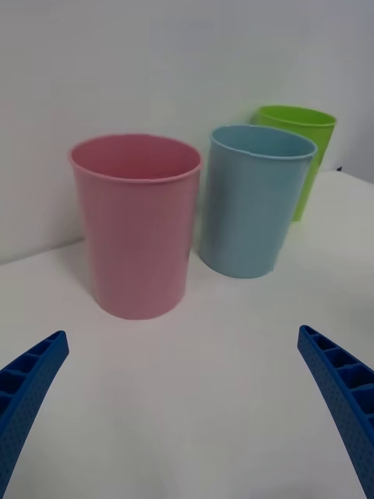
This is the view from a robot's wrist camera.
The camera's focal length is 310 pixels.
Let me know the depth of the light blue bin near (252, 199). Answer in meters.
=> approx. 0.457 meters
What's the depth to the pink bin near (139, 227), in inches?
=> approx. 14.0 inches
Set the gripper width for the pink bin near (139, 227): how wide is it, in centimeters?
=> approx. 14.2 centimeters
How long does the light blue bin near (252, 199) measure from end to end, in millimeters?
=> approx. 269 millimeters
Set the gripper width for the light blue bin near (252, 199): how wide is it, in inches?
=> approx. 5.9 inches
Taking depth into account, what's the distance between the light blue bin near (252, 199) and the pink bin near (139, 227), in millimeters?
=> approx. 190 millimeters
